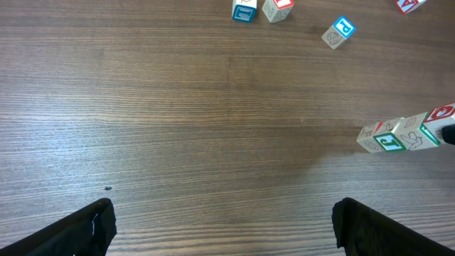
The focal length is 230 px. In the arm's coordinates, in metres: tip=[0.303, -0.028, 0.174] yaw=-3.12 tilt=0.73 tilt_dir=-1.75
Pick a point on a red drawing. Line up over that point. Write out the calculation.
Red drawing: pixel (444, 111)
Where the gripper would land: (198, 196)
Gap right in the picture ≈ 0.242 m
Gap up in the picture ≈ 0.088 m
Picture right, in the arm's axes = (cos(yaw), sin(yaw)) = (cos(-3.12), sin(-3.12)) = (-1.000, -0.022)
Picture up, in the arm's axes = (-sin(yaw), cos(yaw)) = (0.022, -1.000)
Move = gap right × picture right + gap up × picture up = 0.242 × (-1.000, -0.022) + 0.088 × (0.022, -1.000) = (-0.240, -0.093) m
Target = tip + move = (0.303, -0.028) + (-0.240, -0.093) = (0.063, -0.121) m
Length of the move = √((-0.240)² + (-0.093)²) = 0.257 m
Lined up already (within 0.02 m)? 0.257 ≥ 0.02, so no
